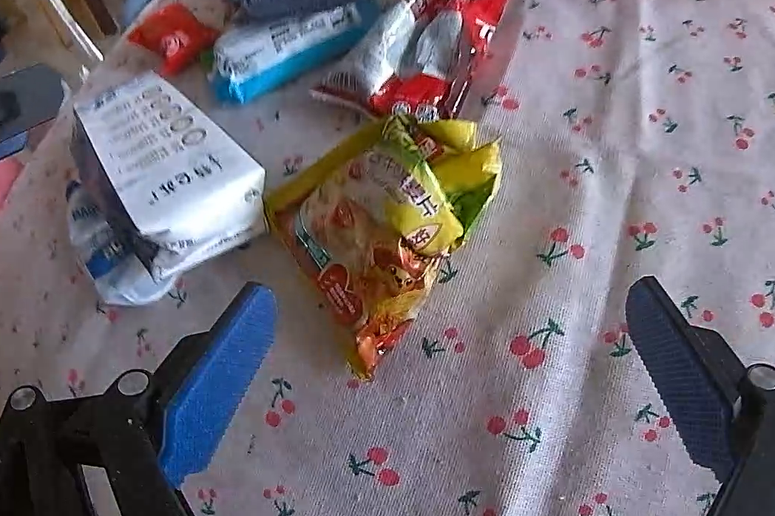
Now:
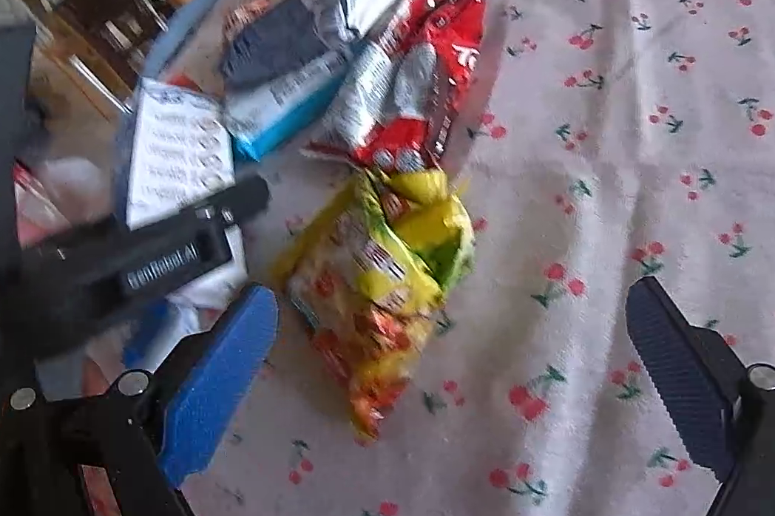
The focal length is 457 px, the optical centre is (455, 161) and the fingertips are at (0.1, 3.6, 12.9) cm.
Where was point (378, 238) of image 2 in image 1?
[416, 174]
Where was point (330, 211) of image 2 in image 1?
[347, 149]
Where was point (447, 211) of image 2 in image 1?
[487, 157]
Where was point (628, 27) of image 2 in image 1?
[636, 36]
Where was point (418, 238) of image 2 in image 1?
[449, 180]
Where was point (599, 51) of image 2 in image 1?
[608, 51]
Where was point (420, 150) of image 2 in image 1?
[439, 107]
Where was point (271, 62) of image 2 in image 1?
[297, 0]
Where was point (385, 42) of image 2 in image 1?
[413, 3]
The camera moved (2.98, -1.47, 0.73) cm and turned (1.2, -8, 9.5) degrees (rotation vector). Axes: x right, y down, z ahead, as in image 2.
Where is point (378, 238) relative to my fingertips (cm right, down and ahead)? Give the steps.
Same point in image 1: (416, 174)
Lens distortion: small
Corrected for the turn = (416, 174) rotated by (-1.2, 8, -9.5) degrees = (483, 184)
Shift in x = 483 − 378 = 105 px
Pixels from centre = 483 − 455 = 28 px
Depth = (focal length × move right − pixels from centre × move ahead) / shift = (457 × 2.98 − 28 × 0.73) / 105 = (1361.86 − 20.44) / 105 = 1341.42 / 105 = 12.8 cm
Right of the camera = (x − centre x) × depth / focal length = (378 − 455) × 12.8 / 457 = -2.2 cm
Down from the camera = (y − centre y) × depth / focal length = (238 − 161) × 12.8 / 457 = 2.2 cm
Offset = (right, down, depth) − fingertips = (-2.2, 2.2, 12.8) − (0.1, 3.6, 12.9) = (-2.3, -1.4, -0.1) cm
If I closed now, would that point be between the fingertips? maybe
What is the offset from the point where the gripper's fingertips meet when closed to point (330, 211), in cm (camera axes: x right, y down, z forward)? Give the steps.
Same point in image 1: (347, 149)
Lens distortion: small
Corrected for the turn = (347, 149) rotated by (-1.2, 8, -9.5) degrees = (413, 171)
Shift in x = 413 − 330 = 83 px
Pixels from centre = 413 − 455 = -42 px
Depth = (focal length × move right − pixels from centre × move ahead) / shift = (457 × 2.98 − (-42) × 0.73) / 83 = (1361.86 − (-30.66)) / 83 = 1392.52 / 83 = 16.8 cm
Right of the camera ≈ -4.7 cm
Down from the camera ≈ 1.9 cm
Offset = (right, down, depth) − fingertips = (-4.7, 1.9, 16.8) − (0.1, 3.6, 12.9) = (-4.8, -1.7, 3.9) cm
If I closed now, would that point be between the fingertips? no
